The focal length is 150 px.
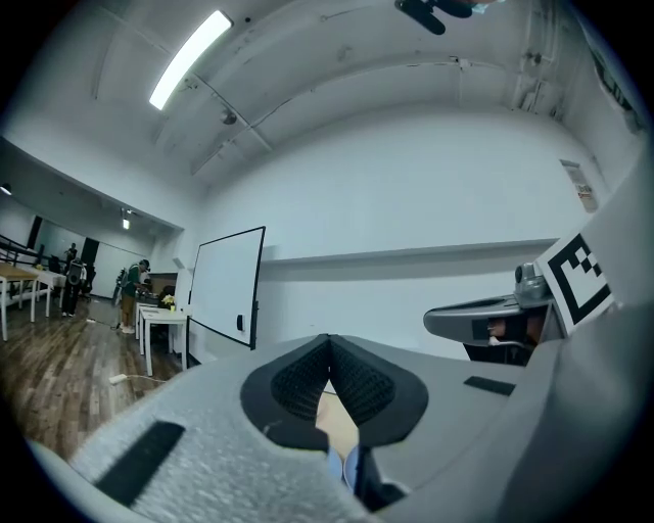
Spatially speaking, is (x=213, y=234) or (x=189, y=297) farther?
(x=213, y=234)

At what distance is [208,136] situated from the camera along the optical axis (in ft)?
5.337

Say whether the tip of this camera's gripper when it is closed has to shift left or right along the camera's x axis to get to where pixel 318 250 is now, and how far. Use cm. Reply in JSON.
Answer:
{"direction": "left", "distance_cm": 6.0}

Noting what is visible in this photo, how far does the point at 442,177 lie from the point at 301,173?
1.230 metres

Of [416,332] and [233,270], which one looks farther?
[233,270]

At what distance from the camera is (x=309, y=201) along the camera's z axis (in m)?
1.258

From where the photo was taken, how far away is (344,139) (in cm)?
132.3

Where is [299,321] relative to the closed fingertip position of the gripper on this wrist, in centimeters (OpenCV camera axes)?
(-21.4, 44.7, 106.2)

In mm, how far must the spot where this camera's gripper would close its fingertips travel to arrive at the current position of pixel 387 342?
999

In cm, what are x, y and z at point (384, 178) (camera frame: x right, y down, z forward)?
(44.1, -60.4, 103.5)

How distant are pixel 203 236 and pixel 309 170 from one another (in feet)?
6.184

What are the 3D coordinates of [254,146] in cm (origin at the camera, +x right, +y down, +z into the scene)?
(-99.8, -159.1, 178.3)

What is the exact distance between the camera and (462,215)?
0.757m

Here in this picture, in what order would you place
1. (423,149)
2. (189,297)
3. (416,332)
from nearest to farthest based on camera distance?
(416,332) → (423,149) → (189,297)

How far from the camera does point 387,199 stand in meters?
0.983

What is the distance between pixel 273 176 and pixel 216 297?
142.5cm

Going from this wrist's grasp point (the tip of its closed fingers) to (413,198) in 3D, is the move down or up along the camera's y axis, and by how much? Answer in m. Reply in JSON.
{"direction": "up", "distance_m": 0.457}

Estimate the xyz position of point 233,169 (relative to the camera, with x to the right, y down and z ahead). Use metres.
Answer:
(-1.547, -1.513, 2.150)

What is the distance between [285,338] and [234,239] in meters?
1.002

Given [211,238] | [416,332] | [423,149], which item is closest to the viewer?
[416,332]

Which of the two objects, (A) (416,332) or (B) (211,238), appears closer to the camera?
(A) (416,332)

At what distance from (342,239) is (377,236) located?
232mm

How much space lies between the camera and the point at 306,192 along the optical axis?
1.304 m

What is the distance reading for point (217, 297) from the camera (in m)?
1.211

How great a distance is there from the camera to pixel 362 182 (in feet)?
3.614

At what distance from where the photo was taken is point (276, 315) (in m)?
1.276

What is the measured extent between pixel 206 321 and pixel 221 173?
96.36 inches
